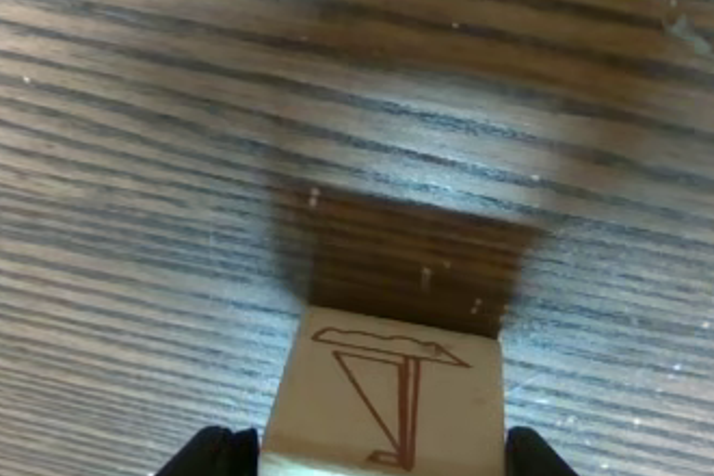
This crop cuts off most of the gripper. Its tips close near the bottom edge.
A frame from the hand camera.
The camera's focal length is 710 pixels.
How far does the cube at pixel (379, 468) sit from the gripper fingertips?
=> 0.5 inches
